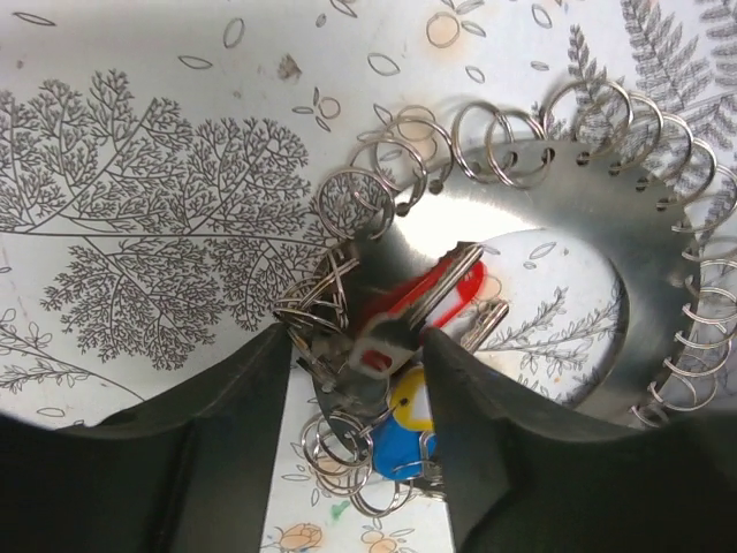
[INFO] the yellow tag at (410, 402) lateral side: right
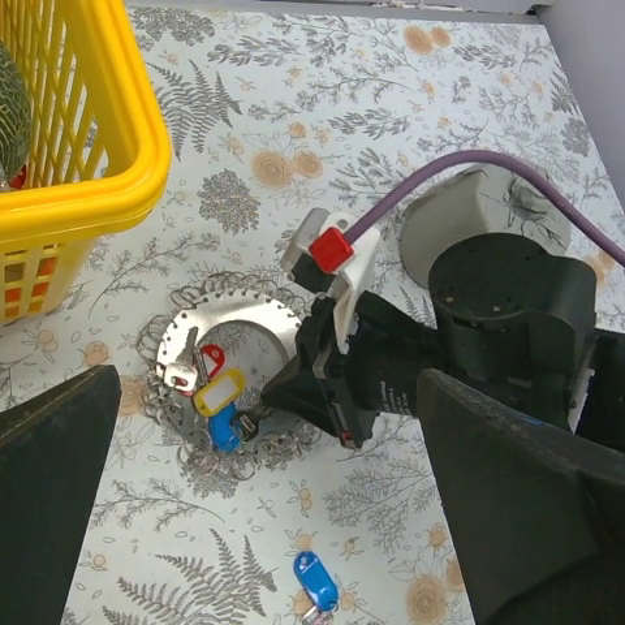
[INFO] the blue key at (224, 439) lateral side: left
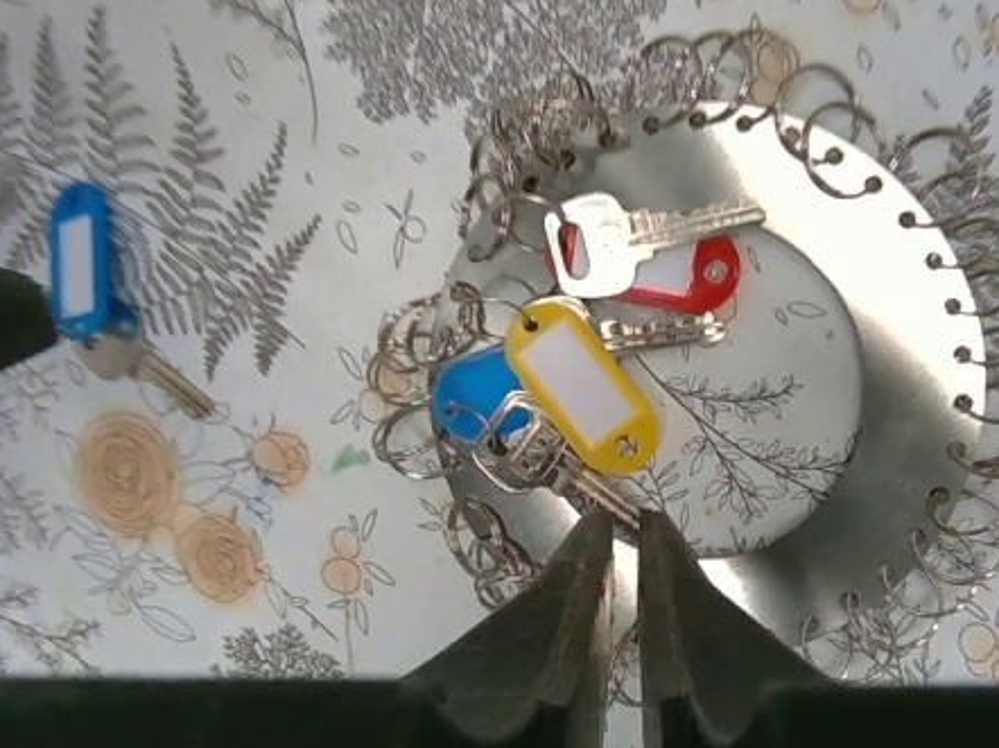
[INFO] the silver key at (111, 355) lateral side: left
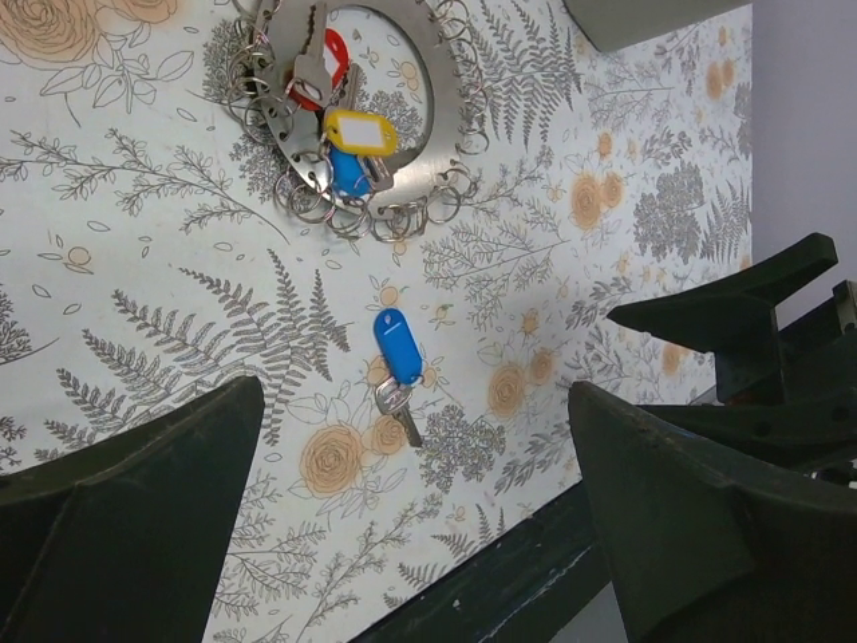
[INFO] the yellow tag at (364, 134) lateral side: left
